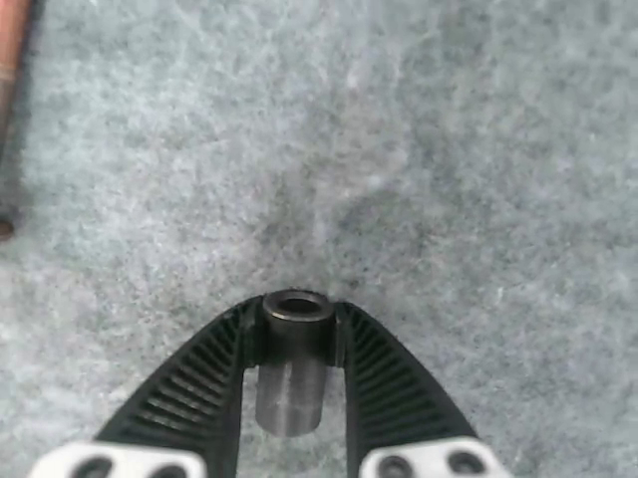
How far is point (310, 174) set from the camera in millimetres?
115

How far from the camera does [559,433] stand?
0.132 meters

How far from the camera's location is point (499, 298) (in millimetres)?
122

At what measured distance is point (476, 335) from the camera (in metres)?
0.125

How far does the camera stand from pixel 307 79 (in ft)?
0.359

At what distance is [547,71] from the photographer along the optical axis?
0.352ft

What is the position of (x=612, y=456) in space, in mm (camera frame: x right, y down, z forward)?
(86, 66, 135)

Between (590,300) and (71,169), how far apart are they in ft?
0.464

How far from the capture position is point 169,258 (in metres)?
0.121

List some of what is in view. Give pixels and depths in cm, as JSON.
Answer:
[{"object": "black sleeve", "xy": [293, 383], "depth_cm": 11.2}]

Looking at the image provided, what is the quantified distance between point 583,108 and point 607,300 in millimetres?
52

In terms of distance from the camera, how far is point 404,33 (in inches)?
4.16

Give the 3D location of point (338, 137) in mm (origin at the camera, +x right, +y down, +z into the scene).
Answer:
(2, -25, 112)

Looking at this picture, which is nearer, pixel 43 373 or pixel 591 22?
pixel 591 22

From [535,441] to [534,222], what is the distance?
67 millimetres
